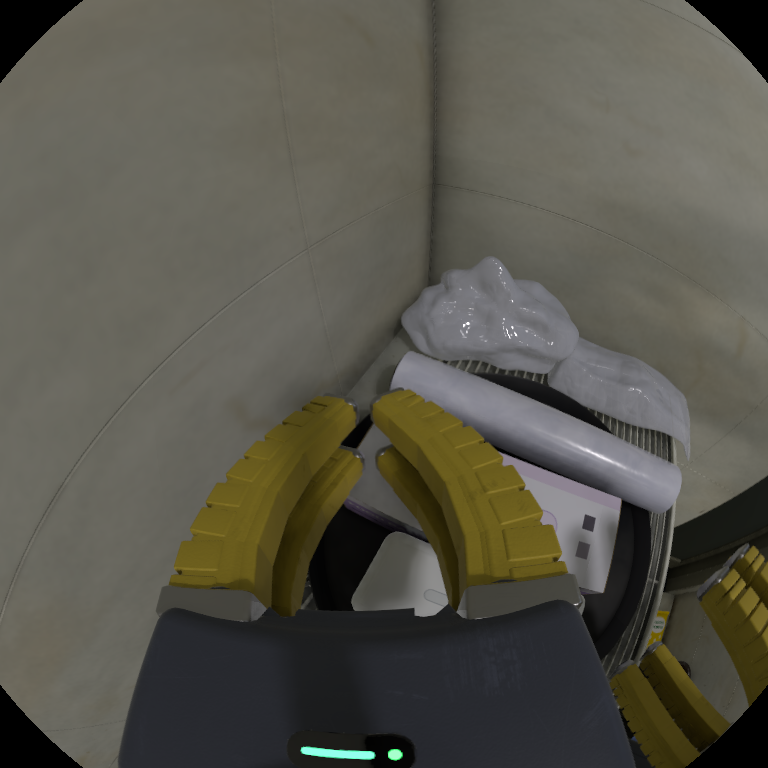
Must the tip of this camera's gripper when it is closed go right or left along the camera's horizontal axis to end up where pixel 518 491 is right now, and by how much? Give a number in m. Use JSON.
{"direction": "right", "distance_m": 0.046}

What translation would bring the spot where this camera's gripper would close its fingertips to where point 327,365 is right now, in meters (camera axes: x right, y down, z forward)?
(-0.047, -0.043, 0.140)

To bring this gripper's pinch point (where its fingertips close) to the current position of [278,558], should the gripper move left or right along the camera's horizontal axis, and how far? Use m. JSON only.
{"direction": "left", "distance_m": 0.029}

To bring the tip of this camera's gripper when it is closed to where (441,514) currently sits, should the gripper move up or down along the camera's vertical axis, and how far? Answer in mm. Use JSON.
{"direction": "down", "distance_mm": 25}

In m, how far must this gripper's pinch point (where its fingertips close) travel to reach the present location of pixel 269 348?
0.11

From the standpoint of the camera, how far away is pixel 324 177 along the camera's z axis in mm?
172

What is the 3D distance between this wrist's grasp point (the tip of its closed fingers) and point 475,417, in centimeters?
11.1

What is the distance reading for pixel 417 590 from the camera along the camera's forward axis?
0.455 feet

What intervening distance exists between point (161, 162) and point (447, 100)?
31.1 cm

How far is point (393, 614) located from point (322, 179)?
0.767 feet

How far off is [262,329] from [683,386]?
21.19 inches

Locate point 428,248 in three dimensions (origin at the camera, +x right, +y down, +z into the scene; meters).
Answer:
(0.063, -0.193, 0.385)

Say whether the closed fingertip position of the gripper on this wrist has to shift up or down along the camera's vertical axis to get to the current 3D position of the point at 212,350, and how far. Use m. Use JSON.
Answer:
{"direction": "up", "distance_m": 0.046}

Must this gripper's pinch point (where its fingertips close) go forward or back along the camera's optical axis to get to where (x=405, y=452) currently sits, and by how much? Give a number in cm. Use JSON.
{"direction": "back", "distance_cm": 3.4}

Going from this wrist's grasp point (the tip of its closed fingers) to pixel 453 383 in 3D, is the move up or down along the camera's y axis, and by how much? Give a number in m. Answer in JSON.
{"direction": "up", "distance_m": 0.025}

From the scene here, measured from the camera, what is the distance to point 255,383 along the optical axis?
0.672 ft

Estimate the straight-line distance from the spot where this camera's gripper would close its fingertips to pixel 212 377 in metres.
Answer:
0.11

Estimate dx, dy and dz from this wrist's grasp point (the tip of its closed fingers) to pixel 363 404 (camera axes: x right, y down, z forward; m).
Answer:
(-0.014, -0.003, 0.171)

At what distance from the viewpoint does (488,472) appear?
0.08 meters

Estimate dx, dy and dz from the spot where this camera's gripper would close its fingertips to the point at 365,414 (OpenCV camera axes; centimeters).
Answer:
(-1.1, 0.7, 16.3)
